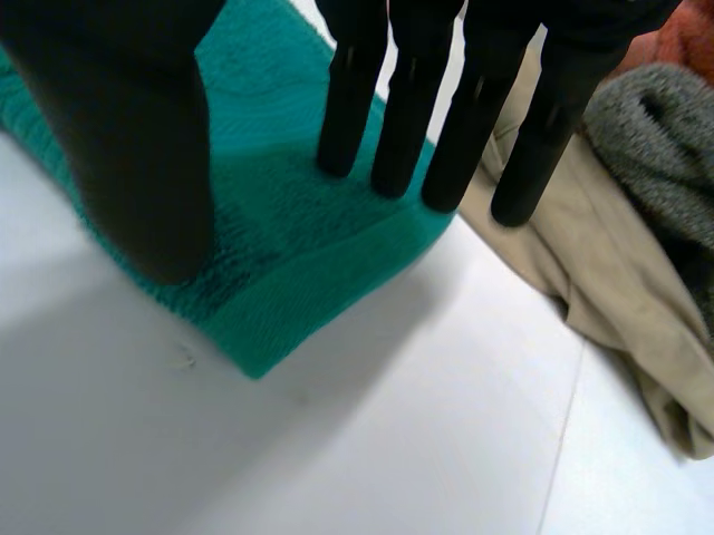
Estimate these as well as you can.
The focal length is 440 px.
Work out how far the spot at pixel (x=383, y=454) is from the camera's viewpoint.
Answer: 13.7 cm.
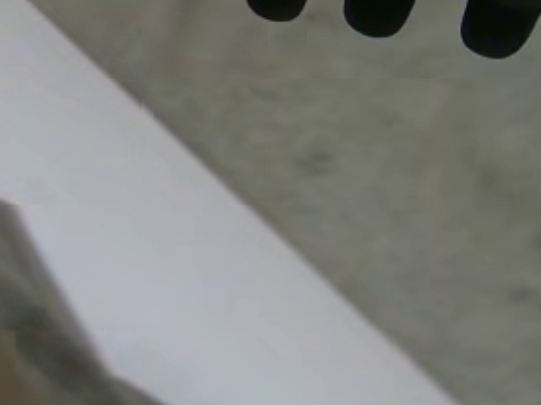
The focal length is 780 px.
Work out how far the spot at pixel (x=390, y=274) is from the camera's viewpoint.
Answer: 70.5 cm.
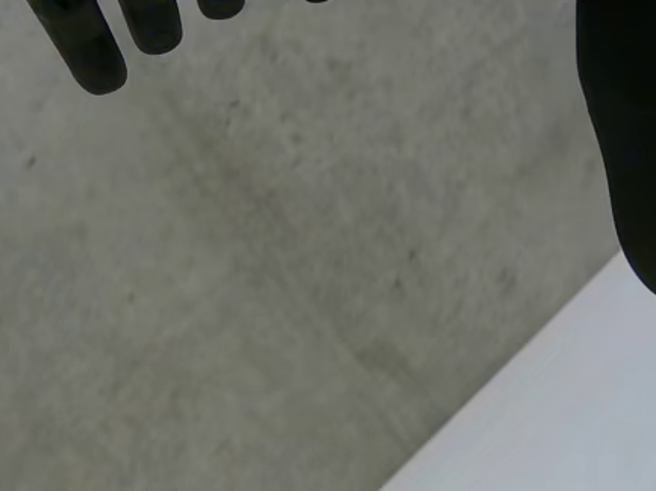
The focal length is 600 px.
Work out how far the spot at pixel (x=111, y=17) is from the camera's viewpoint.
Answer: 64.6 cm.
